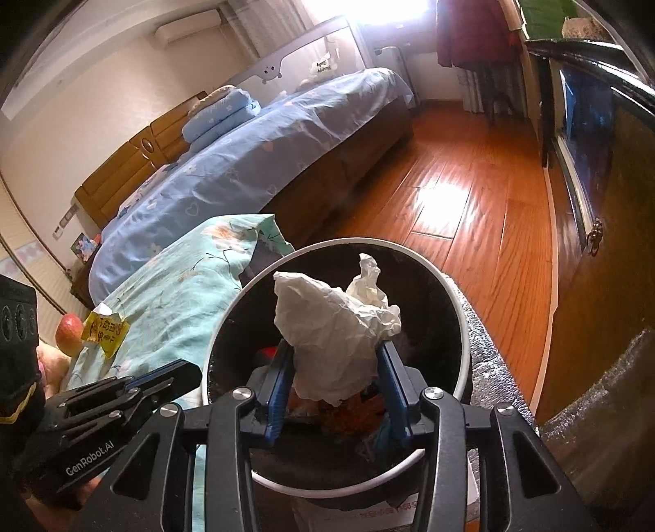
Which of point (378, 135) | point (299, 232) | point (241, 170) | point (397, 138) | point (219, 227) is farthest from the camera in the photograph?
point (397, 138)

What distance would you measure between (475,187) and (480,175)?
11.6 centimetres

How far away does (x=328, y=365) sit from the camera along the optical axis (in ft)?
0.357

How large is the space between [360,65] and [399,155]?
708 mm

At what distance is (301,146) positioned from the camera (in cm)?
76.3

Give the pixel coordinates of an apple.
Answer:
(68, 332)

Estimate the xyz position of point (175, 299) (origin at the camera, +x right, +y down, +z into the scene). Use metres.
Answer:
(-0.172, 0.020, 0.239)

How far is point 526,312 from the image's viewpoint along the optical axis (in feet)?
1.698

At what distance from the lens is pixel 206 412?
0.228 ft

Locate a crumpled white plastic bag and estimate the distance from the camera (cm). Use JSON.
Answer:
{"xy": [332, 327], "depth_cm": 10.7}

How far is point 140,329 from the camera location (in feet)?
0.783

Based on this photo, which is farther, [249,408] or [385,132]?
[385,132]

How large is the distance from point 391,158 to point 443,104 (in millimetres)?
1158

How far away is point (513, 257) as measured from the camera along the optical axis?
632mm

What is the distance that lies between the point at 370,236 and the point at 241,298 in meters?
0.762

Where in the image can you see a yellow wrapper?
(105, 330)

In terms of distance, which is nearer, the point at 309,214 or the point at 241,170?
the point at 241,170

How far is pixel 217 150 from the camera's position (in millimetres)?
622

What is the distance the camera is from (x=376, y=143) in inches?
44.02

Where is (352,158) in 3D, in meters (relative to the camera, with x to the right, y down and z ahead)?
(0.089, -0.536, 1.009)
